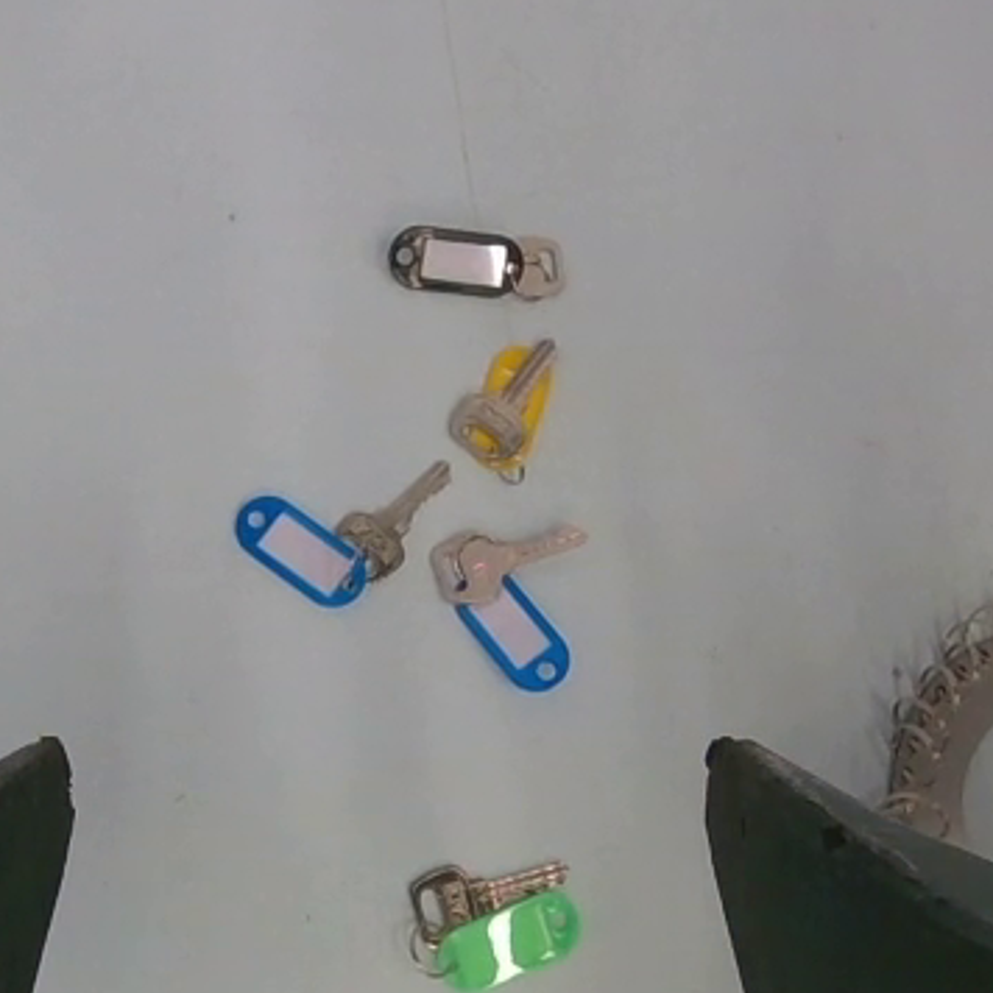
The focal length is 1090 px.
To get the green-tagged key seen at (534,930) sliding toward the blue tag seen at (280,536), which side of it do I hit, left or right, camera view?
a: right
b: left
a: right

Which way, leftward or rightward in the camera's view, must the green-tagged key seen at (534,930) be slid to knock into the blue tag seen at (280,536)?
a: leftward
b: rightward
a: leftward

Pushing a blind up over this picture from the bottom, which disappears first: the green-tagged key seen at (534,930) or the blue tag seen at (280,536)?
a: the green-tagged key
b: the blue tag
a: the green-tagged key

